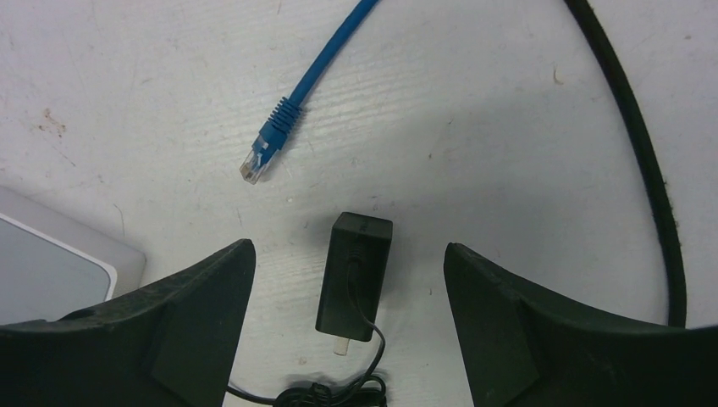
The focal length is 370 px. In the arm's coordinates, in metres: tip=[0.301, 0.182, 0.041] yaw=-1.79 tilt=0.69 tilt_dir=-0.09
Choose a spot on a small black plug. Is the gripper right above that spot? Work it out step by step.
Small black plug: pixel (360, 242)
Where the gripper would land: (351, 241)
Error right in the image ≈ 0.004 m
Error up in the image ≈ 0.000 m
Image right, in the arm's axes = (cos(yaw), sin(yaw)) = (cos(-1.79), sin(-1.79)) = (-0.217, -0.976)
Image up, in the arm's axes = (-sin(yaw), cos(yaw)) = (0.976, -0.217)
Move = error right × image right + error up × image up = 0.004 × (-0.217, -0.976) + 0.000 × (0.976, -0.217) = (-0.001, -0.004) m
Target = tip + move = (0.301, 0.182) + (-0.001, -0.004) = (0.300, 0.178) m
Length of the move = √((-0.001)² + (-0.004)²) = 0.004 m
Lined up (within 0.02 m)? 0.004 < 0.02, so yes
